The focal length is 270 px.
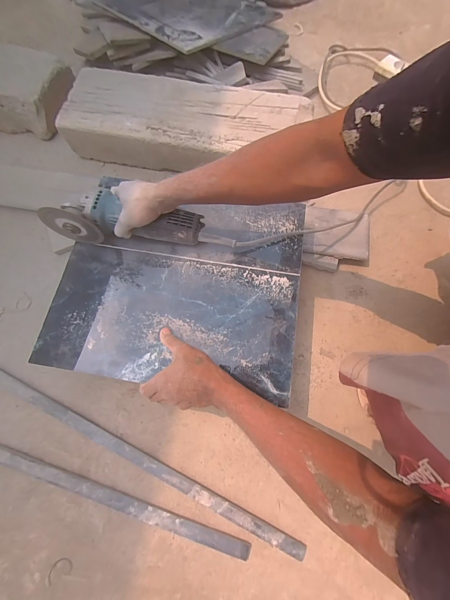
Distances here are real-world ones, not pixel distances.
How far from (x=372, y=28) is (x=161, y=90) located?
0.774 metres

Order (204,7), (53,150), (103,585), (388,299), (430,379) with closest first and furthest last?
(430,379), (103,585), (388,299), (53,150), (204,7)

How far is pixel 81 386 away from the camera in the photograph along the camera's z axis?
546 mm

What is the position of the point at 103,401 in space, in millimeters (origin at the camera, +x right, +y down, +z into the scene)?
(-245, 203, 537)

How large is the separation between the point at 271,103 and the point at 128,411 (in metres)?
0.761

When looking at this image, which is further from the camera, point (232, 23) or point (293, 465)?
point (232, 23)

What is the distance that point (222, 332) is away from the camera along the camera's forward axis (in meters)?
0.465

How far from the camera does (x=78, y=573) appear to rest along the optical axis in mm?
454

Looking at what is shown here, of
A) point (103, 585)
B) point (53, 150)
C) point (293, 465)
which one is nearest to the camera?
point (293, 465)

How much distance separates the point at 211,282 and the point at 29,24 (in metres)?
1.240

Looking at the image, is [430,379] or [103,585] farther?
[103,585]

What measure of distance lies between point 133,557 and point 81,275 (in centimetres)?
50.3

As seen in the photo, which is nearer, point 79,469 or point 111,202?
point 111,202

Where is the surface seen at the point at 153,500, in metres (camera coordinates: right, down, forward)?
(-0.129, 0.364, 0.484)

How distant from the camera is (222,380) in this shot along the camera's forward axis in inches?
15.04

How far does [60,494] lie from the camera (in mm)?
497

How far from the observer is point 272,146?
1.049 feet

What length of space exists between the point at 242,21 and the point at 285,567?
132.2 cm

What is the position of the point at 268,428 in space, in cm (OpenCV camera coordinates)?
(5.4, 15.7, 32.6)

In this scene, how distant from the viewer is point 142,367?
447 millimetres

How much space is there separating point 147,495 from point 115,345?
284 millimetres

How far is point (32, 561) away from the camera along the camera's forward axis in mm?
464

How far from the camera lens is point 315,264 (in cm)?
60.6
